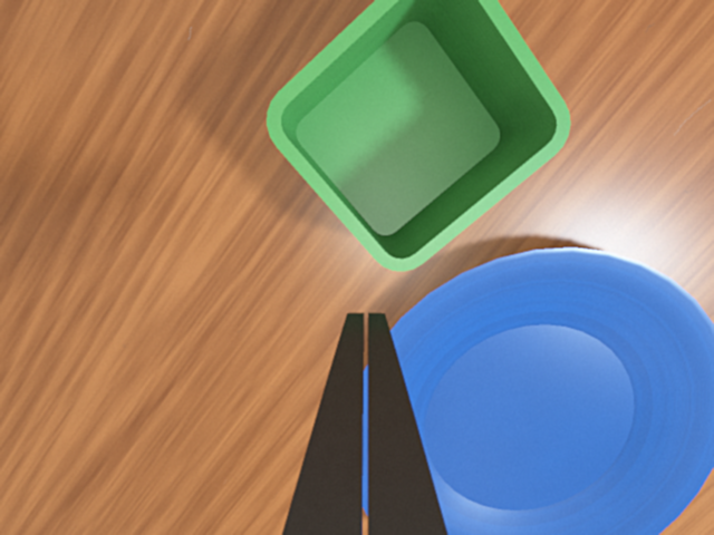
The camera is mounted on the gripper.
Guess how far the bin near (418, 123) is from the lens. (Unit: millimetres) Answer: 223
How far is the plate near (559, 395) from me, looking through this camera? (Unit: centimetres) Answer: 26.8
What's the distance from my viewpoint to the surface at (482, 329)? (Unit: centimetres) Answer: 25.1
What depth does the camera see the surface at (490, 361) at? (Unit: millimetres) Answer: 259
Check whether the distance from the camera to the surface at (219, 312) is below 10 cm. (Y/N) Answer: N
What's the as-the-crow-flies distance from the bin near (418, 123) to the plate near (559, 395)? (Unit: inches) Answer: 7.7
